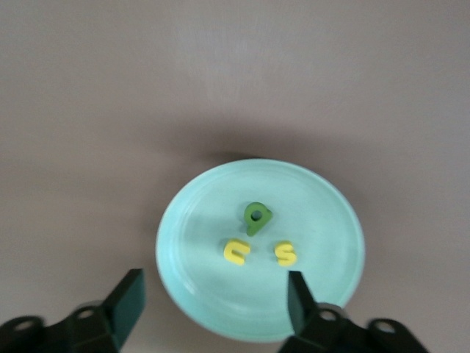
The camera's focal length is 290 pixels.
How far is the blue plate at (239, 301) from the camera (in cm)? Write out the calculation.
Actual size ≈ 19.7 cm
Edge pixels: (171, 296), (345, 199)
Size in the image = √((345 − 171)² + (296 − 199)²) = 199 px
Depth = focal length × actual size ÷ size in the image = 290 × 19.7 ÷ 199 = 28.7 cm
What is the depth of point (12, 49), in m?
0.255
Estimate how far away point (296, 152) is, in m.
0.267
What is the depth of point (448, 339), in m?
0.314
